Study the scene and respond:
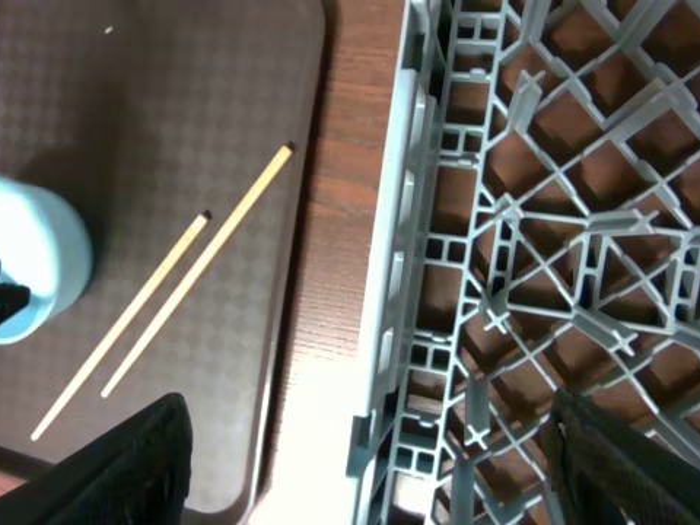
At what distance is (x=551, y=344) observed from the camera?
0.287m

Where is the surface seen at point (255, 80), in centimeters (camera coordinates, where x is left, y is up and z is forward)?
(6.5, 12.6, 33.0)

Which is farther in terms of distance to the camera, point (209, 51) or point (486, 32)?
point (209, 51)

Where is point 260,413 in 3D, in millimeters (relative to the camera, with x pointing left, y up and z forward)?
(64, -107, 339)

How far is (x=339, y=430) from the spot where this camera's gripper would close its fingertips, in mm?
247

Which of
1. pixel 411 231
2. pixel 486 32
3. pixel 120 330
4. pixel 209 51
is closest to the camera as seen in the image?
pixel 411 231

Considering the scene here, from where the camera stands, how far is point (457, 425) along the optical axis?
30.5 cm

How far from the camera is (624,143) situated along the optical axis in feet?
0.857

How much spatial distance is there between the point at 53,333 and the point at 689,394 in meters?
0.451

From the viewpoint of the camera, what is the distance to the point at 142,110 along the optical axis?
1.160 ft

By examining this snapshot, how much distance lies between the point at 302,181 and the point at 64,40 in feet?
0.740

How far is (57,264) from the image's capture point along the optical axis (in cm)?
32.6

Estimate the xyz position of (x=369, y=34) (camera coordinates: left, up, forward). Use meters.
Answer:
(-0.013, 0.151, 0.311)

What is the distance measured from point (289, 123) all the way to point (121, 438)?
0.282 metres

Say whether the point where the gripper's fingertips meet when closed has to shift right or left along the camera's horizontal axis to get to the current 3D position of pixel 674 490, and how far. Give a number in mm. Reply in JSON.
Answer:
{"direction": "right", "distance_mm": 38}

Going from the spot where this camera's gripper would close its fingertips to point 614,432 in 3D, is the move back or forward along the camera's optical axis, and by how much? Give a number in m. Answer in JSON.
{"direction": "back", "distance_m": 0.024}

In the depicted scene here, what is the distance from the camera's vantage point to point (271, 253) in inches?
13.08

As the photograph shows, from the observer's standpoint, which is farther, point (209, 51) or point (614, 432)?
point (209, 51)

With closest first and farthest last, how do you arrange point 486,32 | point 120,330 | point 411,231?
1. point 411,231
2. point 486,32
3. point 120,330

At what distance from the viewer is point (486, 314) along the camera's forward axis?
283 millimetres

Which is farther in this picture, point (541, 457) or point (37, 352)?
point (37, 352)

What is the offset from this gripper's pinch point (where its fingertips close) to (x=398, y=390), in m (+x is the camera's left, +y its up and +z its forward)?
(-0.030, -0.047, 0.207)

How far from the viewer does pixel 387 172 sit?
21.0cm

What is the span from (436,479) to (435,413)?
0.131ft

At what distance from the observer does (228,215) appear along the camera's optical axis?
340mm

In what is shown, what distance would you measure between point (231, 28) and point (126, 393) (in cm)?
28.2

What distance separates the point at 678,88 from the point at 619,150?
0.136 feet
